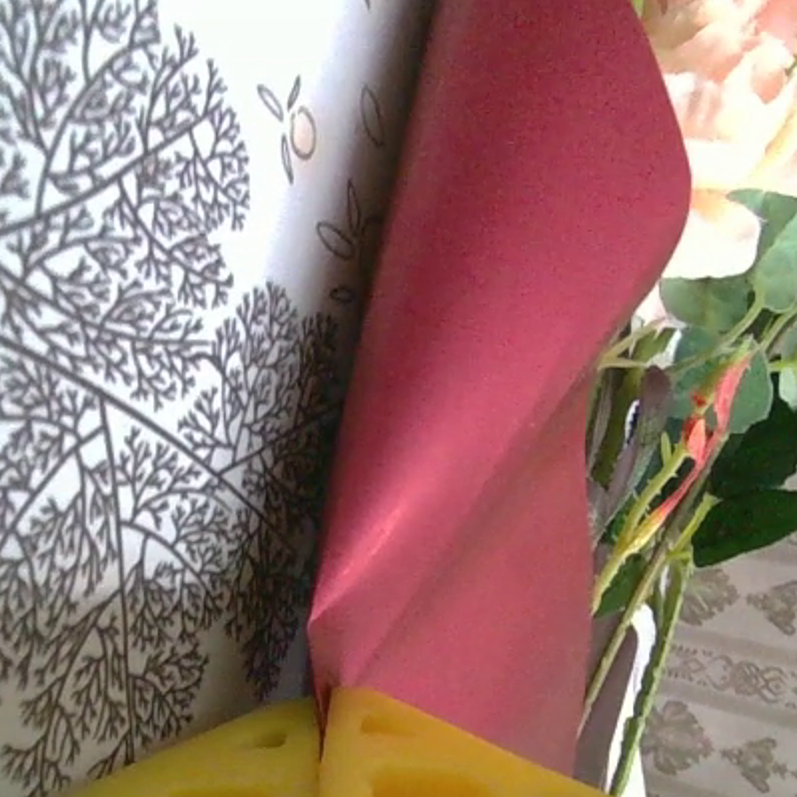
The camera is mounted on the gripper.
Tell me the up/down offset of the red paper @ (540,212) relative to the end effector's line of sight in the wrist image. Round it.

2 inches up

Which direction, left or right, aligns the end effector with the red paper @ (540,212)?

right

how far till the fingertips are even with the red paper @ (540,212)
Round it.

1 inch

